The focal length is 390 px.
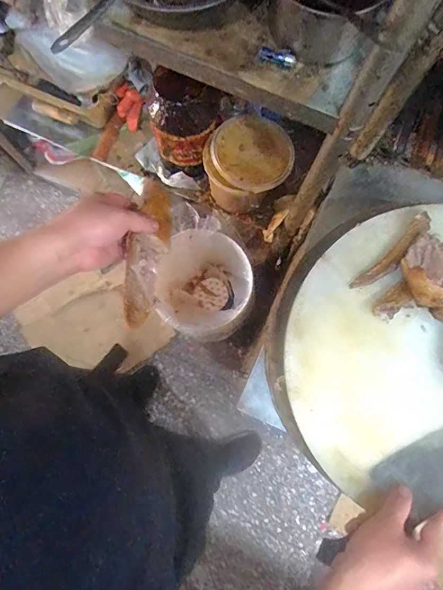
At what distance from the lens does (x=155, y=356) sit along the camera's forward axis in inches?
53.49

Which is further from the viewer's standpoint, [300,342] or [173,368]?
[173,368]

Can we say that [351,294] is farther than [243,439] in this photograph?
No

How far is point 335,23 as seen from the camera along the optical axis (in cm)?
46.1

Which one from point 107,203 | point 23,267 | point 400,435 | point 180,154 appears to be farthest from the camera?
point 180,154

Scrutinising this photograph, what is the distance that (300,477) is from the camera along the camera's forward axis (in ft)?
4.39

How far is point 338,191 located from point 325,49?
26.6cm

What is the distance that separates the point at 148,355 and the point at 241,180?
753 mm

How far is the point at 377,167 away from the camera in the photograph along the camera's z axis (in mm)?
730

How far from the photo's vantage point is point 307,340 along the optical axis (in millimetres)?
556

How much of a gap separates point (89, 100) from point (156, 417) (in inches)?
38.79

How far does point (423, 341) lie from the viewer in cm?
56.6

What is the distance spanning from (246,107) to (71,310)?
0.88 m

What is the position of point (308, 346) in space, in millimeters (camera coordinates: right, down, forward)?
(123, 72, 556)

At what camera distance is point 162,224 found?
563 millimetres

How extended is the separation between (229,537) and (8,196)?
1425mm

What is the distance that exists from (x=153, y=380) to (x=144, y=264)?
0.89m

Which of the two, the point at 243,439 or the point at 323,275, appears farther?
the point at 243,439

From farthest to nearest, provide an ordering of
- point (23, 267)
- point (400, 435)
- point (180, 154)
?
1. point (180, 154)
2. point (400, 435)
3. point (23, 267)

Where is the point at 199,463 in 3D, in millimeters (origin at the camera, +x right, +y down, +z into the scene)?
(-76, 578, 1355)

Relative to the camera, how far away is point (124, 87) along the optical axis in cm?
89.2

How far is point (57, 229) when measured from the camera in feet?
1.46

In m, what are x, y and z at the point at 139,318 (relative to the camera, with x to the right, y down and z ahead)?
(-0.115, 0.033, 0.553)
